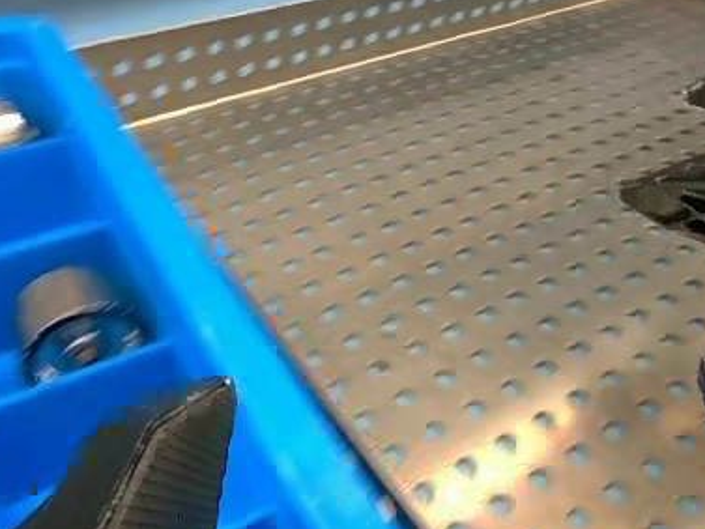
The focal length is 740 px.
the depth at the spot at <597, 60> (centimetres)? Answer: Approximately 45.9 centimetres.
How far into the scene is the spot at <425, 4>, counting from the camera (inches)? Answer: Approximately 18.0 inches.
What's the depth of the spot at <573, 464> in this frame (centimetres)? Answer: Approximately 23.8 centimetres.
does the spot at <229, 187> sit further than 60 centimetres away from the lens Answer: No.
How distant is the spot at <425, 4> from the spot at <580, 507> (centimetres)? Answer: Approximately 33.1 centimetres.
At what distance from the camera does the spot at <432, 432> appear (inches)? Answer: Approximately 9.8 inches.
